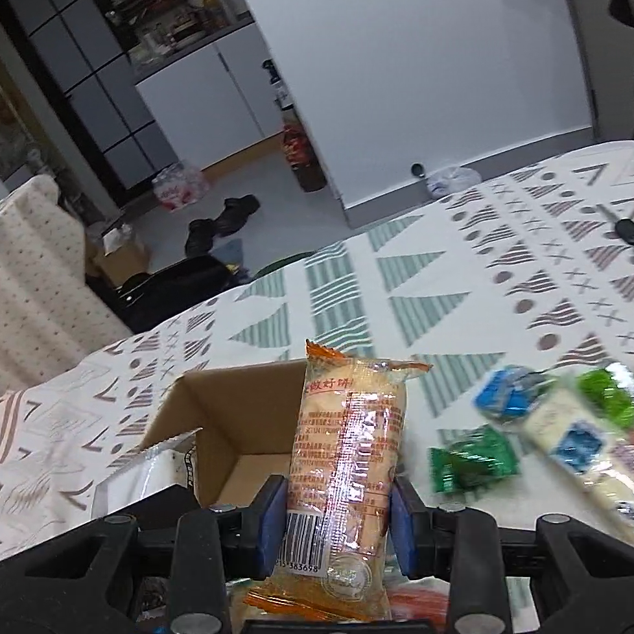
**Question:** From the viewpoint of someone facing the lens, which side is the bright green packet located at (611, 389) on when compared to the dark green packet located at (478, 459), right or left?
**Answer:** left

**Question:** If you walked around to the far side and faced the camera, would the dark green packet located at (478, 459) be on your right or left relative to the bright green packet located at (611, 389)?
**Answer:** right

